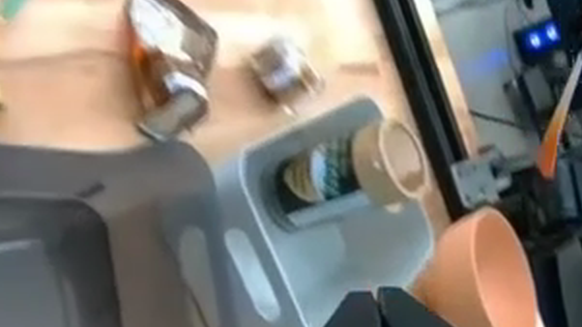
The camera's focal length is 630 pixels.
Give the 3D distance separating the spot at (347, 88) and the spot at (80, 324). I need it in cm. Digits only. 38.2
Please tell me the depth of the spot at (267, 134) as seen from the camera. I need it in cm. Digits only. 51.1
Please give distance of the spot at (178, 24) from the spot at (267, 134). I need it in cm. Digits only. 10.9
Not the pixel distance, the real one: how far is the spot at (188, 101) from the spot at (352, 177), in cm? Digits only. 12.4
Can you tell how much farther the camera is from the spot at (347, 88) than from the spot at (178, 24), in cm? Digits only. 16.9
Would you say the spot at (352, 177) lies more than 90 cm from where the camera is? No
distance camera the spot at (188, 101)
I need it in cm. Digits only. 39.6
